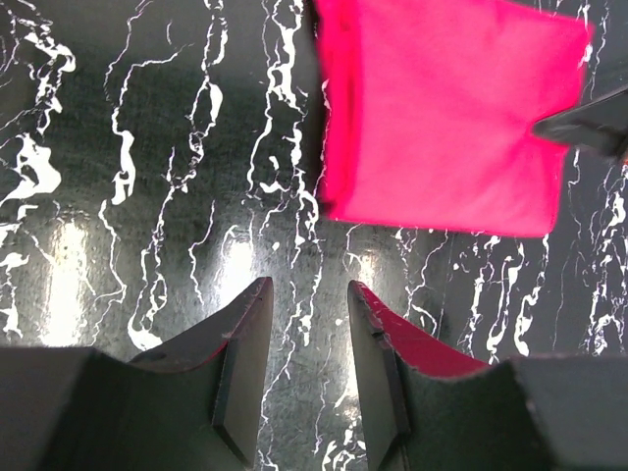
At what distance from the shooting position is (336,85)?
31.4 centimetres

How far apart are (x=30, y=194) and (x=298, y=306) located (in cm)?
21.0

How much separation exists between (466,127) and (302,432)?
1.013ft

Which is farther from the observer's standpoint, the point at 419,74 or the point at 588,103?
the point at 588,103

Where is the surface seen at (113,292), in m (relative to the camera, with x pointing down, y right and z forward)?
(0.039, -0.146, 0.275)

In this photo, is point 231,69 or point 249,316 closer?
point 249,316

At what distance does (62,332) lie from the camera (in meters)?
0.265

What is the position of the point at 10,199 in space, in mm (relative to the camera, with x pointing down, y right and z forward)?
(-26, -201, 249)

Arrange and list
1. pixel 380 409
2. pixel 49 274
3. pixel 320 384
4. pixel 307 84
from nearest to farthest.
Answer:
pixel 380 409, pixel 49 274, pixel 307 84, pixel 320 384

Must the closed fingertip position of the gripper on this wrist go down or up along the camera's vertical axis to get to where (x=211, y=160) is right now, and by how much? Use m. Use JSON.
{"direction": "up", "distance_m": 0.080}

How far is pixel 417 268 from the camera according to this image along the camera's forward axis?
36.9 centimetres

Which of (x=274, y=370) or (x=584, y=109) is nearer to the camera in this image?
(x=274, y=370)

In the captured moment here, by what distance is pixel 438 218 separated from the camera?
1.119 ft

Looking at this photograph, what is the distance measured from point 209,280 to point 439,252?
220 millimetres

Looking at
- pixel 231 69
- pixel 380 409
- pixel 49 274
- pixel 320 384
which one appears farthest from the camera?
pixel 320 384

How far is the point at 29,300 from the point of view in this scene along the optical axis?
25.7 centimetres

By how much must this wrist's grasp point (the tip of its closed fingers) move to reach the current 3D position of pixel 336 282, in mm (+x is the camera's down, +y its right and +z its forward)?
(19, 20, 190)

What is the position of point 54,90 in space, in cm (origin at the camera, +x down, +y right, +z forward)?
(-9.9, -17.5, 25.3)

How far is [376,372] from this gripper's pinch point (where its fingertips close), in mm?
65

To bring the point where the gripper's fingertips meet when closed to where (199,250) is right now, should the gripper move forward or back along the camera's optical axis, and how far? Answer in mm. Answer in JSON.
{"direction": "forward", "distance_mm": 146}

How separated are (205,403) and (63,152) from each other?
26.4 cm

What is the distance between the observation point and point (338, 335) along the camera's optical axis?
343mm

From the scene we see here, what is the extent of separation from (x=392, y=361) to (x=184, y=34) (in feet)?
0.958

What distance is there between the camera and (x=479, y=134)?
347mm

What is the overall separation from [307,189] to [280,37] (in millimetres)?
123

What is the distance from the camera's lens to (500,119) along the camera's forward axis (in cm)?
35.7

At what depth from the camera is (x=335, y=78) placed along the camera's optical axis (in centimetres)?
31.4
